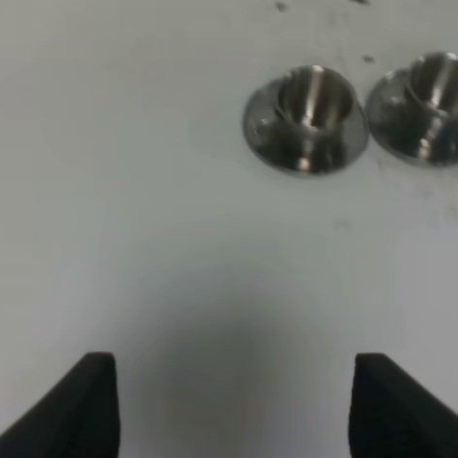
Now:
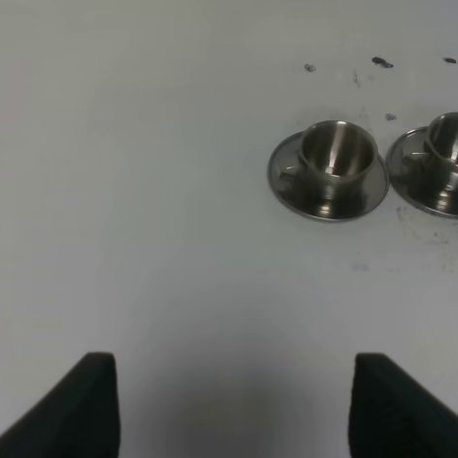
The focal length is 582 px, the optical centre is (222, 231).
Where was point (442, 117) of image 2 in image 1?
[421, 59]
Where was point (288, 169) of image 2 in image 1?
[263, 122]
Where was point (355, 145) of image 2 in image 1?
[333, 94]
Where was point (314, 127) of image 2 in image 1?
[289, 75]
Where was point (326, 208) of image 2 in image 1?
[306, 162]
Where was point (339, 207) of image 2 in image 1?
[318, 160]
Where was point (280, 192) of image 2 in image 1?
[257, 147]
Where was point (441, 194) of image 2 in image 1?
[422, 142]
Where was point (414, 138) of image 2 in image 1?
[393, 82]
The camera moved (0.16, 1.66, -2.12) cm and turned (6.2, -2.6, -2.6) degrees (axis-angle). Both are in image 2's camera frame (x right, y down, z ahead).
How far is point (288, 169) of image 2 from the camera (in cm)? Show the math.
Same point in image 1: (263, 122)
Lens distortion: small
Corrected for the turn = (263, 122) rotated by (-6.2, 2.6, 2.6) degrees = (292, 188)
Shift in y = 188 − 169 = 19 px
Pixels from centre = 188 − 231 = -43 px
Depth = (focal length × move down − pixels from centre × move ahead) / shift = (582 × 1.66 − (-43) × (-2.12)) / 19 = (966.12 − 91.16) / 19 = 874.96 / 19 = 46.1 cm
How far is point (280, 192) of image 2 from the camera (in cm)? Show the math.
Same point in image 1: (257, 147)
Lens distortion: small
Corrected for the turn = (257, 147) rotated by (-6.2, 2.6, 2.6) degrees = (285, 213)
Shift in y = 213 − 192 = 21 px
Pixels from centre = 213 − 231 = -18 px
Depth = (focal length × move down − pixels from centre × move ahead) / shift = (582 × 1.66 − (-18) × (-2.12)) / 21 = (966.12 − 38.16) / 21 = 927.96 / 21 = 44.2 cm
